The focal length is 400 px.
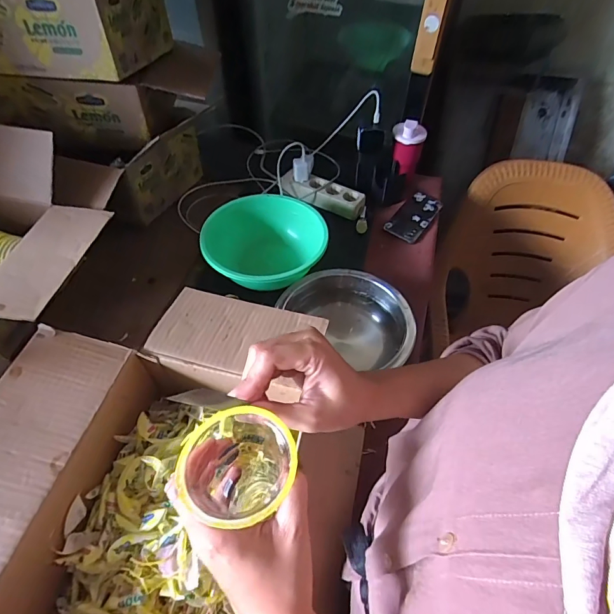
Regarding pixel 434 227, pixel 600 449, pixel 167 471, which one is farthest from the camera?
pixel 434 227

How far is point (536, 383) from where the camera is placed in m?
0.23

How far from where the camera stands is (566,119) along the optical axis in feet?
4.58

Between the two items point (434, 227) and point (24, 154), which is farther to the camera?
point (434, 227)

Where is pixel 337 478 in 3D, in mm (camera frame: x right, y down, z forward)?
(38, 213, 488)

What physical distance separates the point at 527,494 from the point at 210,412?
1.355 feet

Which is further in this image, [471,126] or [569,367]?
[471,126]

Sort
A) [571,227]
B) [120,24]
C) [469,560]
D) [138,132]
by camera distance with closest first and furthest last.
[469,560], [120,24], [138,132], [571,227]

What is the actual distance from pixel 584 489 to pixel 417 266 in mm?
692

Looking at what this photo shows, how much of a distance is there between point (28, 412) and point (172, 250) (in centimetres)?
44.3

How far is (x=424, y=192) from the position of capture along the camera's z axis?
37.72 inches

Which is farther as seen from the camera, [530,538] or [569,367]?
[569,367]

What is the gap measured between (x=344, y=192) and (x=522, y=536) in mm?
798

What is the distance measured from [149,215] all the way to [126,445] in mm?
491

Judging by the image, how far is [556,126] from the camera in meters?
1.41

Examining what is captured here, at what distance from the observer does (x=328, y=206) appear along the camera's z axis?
0.91 m

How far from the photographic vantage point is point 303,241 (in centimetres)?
80.1

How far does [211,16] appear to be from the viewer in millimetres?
968

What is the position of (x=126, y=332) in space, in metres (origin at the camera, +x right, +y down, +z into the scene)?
(-0.316, 0.046, 0.714)

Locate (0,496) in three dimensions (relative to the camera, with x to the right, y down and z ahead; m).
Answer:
(-0.308, 0.191, 0.411)

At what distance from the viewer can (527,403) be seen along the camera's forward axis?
22.4 centimetres

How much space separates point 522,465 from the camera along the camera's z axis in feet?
0.69

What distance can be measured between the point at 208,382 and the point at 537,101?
4.930 feet
